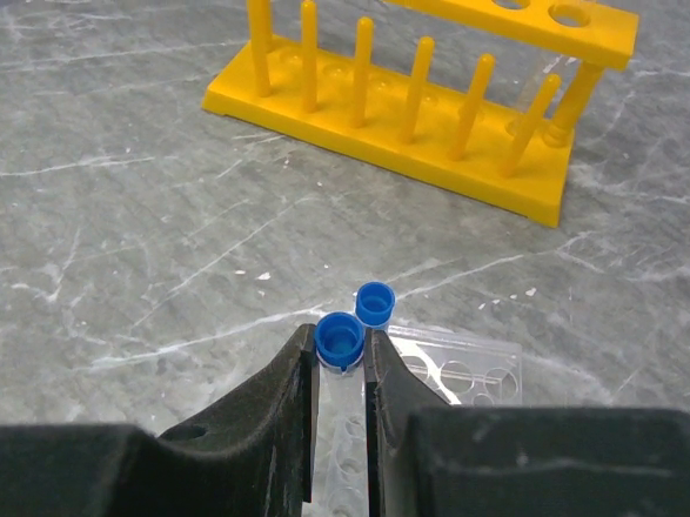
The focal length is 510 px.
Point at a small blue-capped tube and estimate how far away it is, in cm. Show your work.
Pixel: (374, 299)
Edge pixels: (356, 299), (393, 310)
Apparent size = √((393 − 356)² + (310 − 299)²) = 39 px
Physical size ≈ 1.3 cm
Depth = focal length × physical size / apparent size = 510 × 1.3 / 39 = 17.0 cm
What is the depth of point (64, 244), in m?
0.271
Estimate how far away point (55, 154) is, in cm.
30.4
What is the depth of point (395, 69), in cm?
37.1
